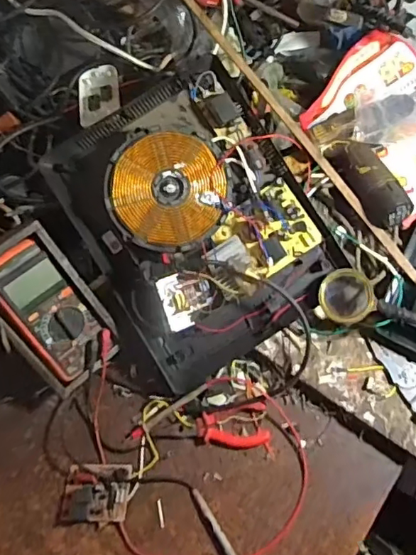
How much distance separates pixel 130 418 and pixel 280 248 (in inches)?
11.44

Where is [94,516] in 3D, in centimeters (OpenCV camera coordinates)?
(-12.6, 27.1, 69.0)

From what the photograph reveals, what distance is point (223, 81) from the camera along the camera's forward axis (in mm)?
692

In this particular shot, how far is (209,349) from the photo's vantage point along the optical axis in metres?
0.722

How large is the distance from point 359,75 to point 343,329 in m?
0.369

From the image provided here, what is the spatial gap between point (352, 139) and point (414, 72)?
16.7cm

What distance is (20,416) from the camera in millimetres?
745

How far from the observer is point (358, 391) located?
672 millimetres

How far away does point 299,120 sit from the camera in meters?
0.710

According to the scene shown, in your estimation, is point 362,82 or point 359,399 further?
point 362,82

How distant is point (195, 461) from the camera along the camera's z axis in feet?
2.311

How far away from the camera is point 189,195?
2.256 feet

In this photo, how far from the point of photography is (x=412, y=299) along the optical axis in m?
0.672

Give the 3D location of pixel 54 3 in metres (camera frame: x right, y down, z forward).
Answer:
(-0.230, -0.411, 0.769)

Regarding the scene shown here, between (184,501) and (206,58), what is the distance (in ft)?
1.820

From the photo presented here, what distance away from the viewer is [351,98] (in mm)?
753

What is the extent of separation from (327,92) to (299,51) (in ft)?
0.432

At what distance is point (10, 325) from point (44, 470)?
0.626 ft

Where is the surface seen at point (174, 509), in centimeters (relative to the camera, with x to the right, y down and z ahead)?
(-3.4, 26.9, 69.3)

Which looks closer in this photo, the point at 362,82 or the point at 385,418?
the point at 385,418
